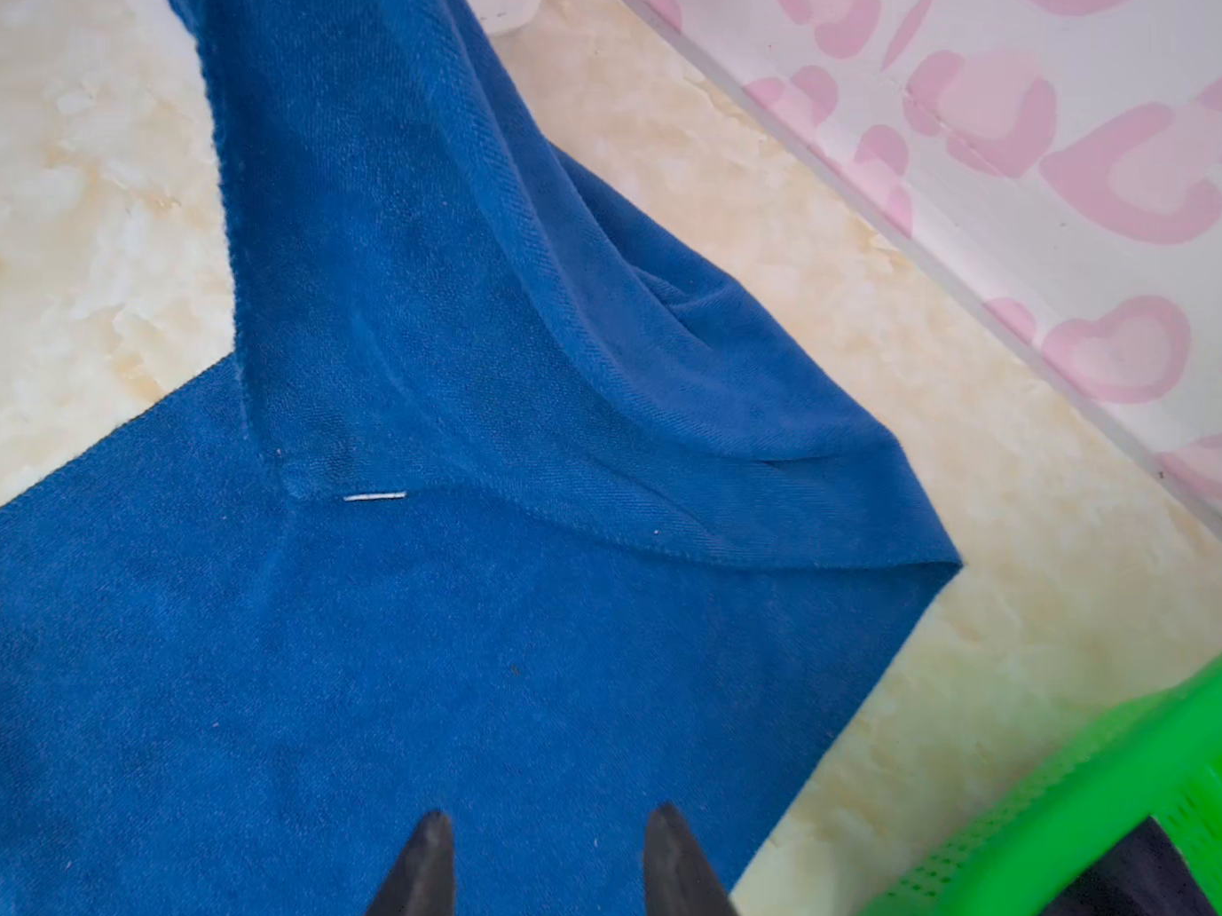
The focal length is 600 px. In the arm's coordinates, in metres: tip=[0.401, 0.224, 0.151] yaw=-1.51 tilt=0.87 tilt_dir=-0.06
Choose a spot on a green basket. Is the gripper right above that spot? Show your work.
Green basket: at (1082, 798)
Spot straight below the gripper: (485, 800)
Offset right in the image ~ 0.140 m
Offset up in the image ~ 0.003 m
Image right, in the arm's axes = (cos(yaw), sin(yaw)) = (cos(-1.51), sin(-1.51)) = (0.061, -0.998)
Image up, in the arm's axes = (-sin(yaw), cos(yaw)) = (0.998, 0.061)
Move = offset right * image right + offset up * image up = 0.140 * (0.061, -0.998) + 0.003 * (0.998, 0.061) = (0.012, -0.140) m
Goal = tip + move = (0.401, 0.224) + (0.012, -0.140) = (0.413, 0.084) m
Distance to move = sqrt(0.012**2 + (-0.140)**2) = 0.141 m
Lined up (within 0.02 m)? 0.141 >= 0.02, so no
